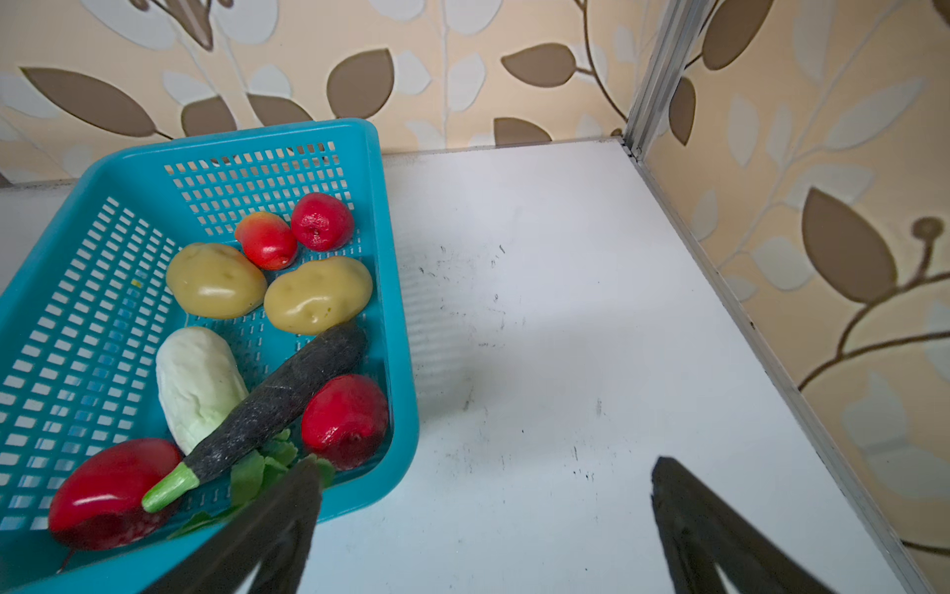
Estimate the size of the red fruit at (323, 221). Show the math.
Physical span ≈ 5.8 cm
Edges: (314, 250), (332, 196)
Span in pixels = sqrt((332 - 314)^2 + (250 - 196)^2) = 57 px
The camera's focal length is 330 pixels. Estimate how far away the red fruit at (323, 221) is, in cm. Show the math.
Distance from the camera = focal length * physical span / span in pixels = 330 * 5.8 / 57 = 33.6 cm
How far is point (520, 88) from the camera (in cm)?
49.3
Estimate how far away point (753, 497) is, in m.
0.260
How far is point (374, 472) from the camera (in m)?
0.167
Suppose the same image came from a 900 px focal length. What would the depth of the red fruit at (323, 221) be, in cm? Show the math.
Distance from the camera = focal length * physical span / span in pixels = 900 * 5.8 / 57 = 91.6 cm
